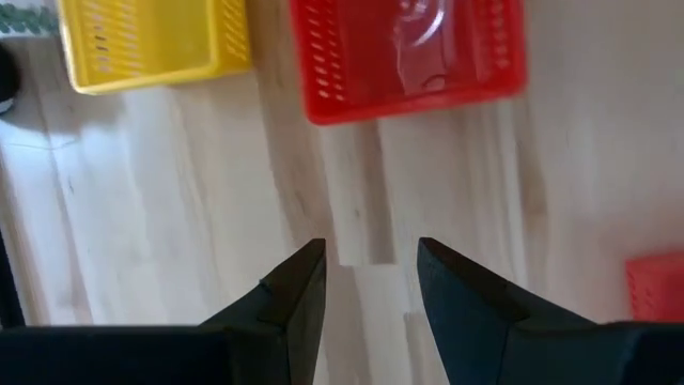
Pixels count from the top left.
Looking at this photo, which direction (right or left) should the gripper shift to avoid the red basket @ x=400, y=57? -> left
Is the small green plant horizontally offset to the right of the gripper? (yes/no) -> no
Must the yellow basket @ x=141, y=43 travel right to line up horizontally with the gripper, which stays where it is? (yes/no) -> yes
